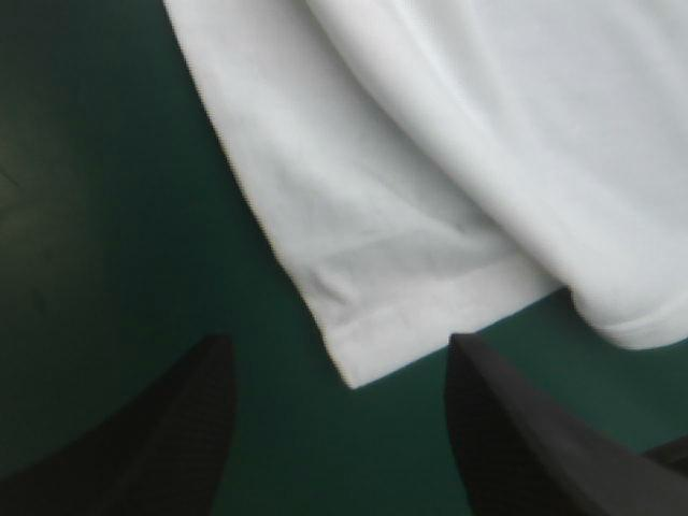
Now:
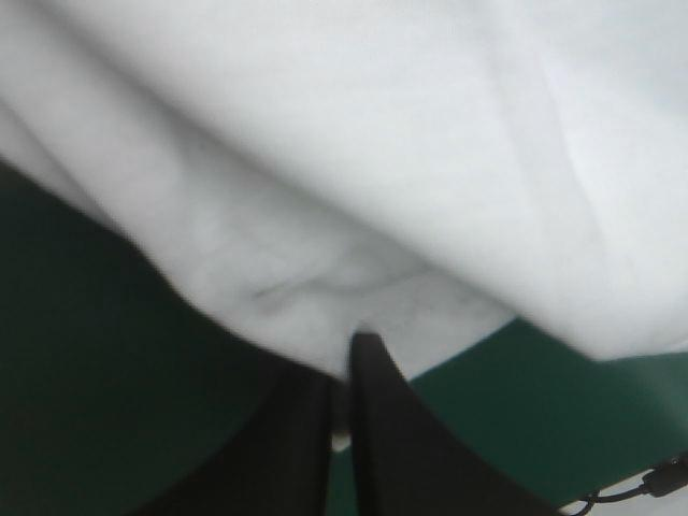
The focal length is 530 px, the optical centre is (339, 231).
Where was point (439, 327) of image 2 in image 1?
[477, 300]
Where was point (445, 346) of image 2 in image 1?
[479, 314]
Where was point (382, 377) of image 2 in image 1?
on the gripper
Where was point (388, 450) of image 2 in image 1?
on the gripper
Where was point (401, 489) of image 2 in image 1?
on the gripper
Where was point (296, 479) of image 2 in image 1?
on the gripper
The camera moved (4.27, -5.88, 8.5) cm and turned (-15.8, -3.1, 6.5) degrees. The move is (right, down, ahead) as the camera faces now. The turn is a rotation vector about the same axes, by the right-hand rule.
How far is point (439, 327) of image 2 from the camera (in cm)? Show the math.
In image 1: (477, 300)
Lens distortion: small
Corrected for the turn = (477, 300) rotated by (15.8, 3.1, -6.5) degrees = (508, 135)
Parallax in y = 135 - 327 = -192 px
Pixels from centre = 135 - 231 = -96 px
Depth = (focal length · move down - pixels from centre · move ahead) / parallax = (530 · (-5.88) - (-96) · 8.5) / (-192) = (-3116.4 - (-816)) / (-192) = -2300.4 / (-192) = 12.0 cm
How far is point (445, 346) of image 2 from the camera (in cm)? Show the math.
In image 1: (479, 314)
Lens distortion: small
Corrected for the turn = (479, 314) rotated by (15.8, 3.1, -6.5) degrees = (510, 149)
Parallax in y = 149 - 346 = -197 px
Pixels from centre = 149 - 231 = -82 px
Depth = (focal length · move down - pixels from centre · move ahead) / parallax = (530 · (-5.88) - (-82) · 8.5) / (-197) = (-3116.4 - (-697)) / (-197) = -2419.4 / (-197) = 12.3 cm
